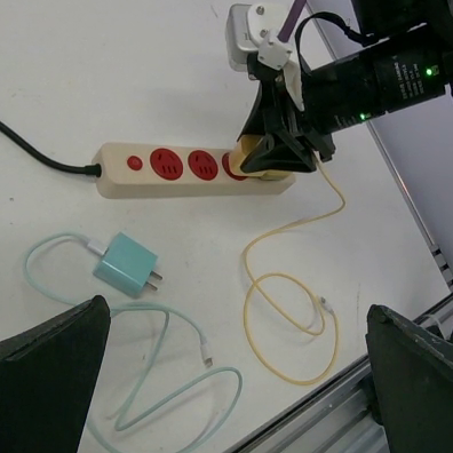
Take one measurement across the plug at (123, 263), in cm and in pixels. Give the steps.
True span ≈ 7.2 cm
Edge pixels: (88, 242), (155, 282)
Span in the image = √((155 − 88)² + (282 − 242)²) = 78 px
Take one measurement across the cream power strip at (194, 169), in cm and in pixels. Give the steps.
True span ≈ 5.2 cm
Edge pixels: (194, 148), (194, 196)
Span in the image = 196 − 148 = 48 px
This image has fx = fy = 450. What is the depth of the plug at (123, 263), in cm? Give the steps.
Distance from the camera = focal length × true span ÷ span in the image = 450 × 7.2 ÷ 78 = 41.5 cm
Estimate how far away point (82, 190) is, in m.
0.43
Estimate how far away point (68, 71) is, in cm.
46.6
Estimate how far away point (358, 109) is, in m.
0.37
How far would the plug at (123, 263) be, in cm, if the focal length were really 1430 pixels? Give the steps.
Distance from the camera = focal length × true span ÷ span in the image = 1430 × 7.2 ÷ 78 = 132.0 cm
